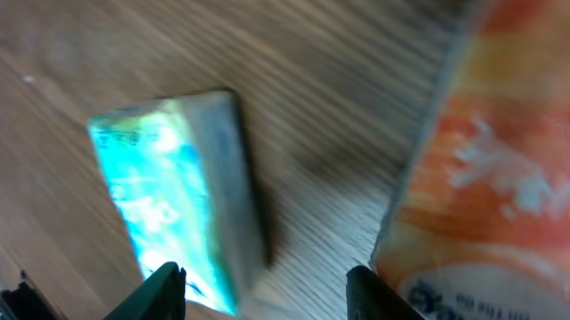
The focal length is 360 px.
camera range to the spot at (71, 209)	8.8 inches
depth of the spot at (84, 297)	9.8 inches
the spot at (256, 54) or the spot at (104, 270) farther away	the spot at (104, 270)
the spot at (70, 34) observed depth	6.8 inches
